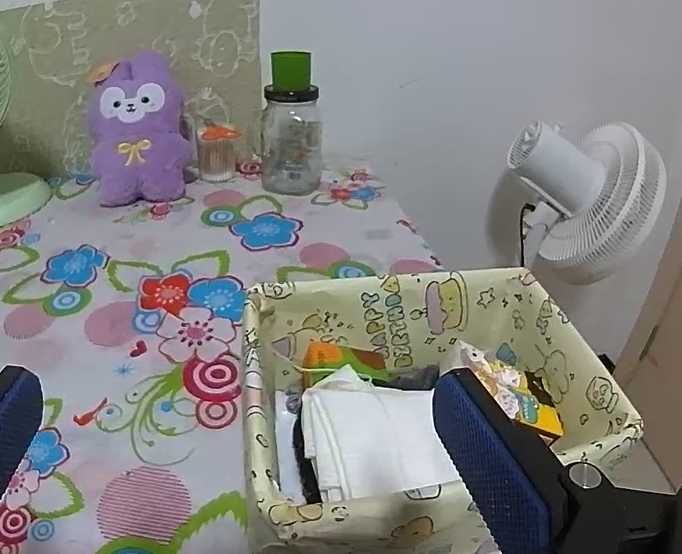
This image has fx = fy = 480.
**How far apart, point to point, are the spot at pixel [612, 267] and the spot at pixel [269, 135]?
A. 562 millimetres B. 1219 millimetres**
A.

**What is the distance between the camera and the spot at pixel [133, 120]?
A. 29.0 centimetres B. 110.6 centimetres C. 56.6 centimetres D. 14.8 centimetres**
C.

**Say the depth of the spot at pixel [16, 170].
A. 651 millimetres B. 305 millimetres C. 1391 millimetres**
A.

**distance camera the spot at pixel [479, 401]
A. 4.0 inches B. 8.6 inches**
A.

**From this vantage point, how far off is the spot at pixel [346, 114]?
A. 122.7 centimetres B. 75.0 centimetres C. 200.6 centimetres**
B.

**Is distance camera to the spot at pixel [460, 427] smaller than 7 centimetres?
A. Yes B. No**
B.

